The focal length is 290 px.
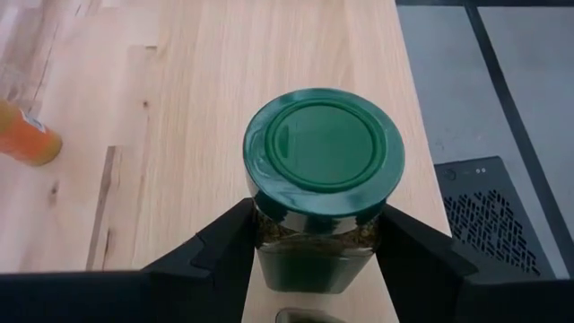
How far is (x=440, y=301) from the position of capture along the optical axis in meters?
0.07

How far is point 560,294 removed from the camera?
0.04 meters

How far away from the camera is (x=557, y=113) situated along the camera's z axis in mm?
1371

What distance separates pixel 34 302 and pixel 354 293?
16.5 centimetres

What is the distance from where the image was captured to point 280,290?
0.14 meters

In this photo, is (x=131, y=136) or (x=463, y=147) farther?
(x=463, y=147)

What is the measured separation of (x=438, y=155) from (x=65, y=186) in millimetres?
1298

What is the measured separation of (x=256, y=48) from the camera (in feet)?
0.78

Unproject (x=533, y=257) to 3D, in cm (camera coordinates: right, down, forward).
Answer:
(43.5, 16.6, 51.0)

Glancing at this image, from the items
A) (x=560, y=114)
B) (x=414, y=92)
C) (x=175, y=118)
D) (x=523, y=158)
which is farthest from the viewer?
(x=560, y=114)

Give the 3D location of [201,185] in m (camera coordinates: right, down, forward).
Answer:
(-0.057, 0.014, 0.191)

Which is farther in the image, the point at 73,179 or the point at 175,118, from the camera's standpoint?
the point at 73,179

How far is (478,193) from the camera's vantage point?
55.0 centimetres

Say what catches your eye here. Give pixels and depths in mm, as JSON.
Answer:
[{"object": "green-lidded jar", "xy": [323, 170], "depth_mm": 76}]

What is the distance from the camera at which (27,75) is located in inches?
15.17

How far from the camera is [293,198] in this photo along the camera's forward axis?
0.07 m

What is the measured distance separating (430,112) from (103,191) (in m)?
1.36

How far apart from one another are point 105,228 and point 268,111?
1.041ft
